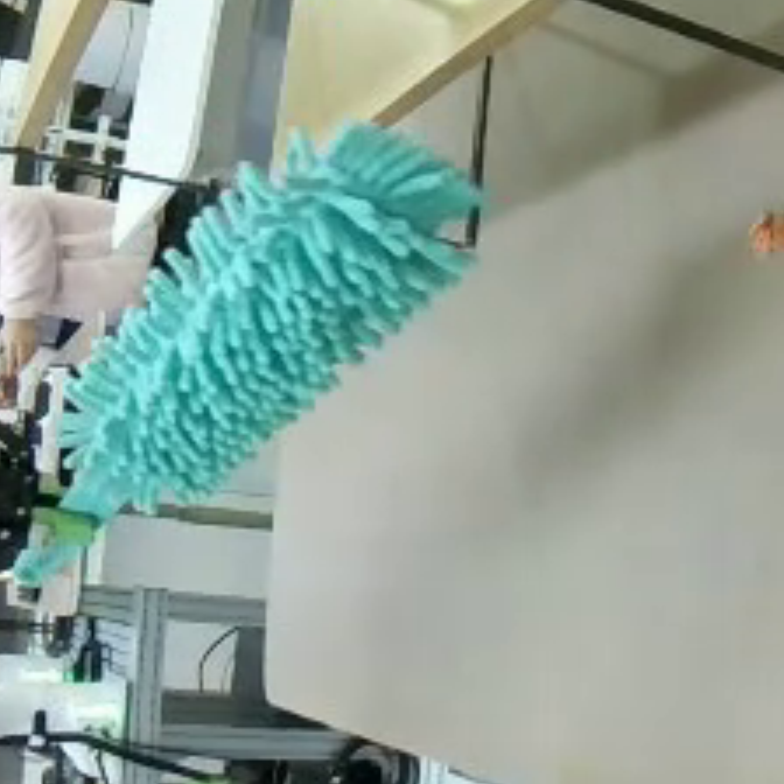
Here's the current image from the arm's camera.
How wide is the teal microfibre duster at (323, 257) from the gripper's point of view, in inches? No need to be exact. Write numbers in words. Four inches.
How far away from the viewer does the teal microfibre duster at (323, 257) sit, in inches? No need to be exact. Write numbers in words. Twenty-two inches.
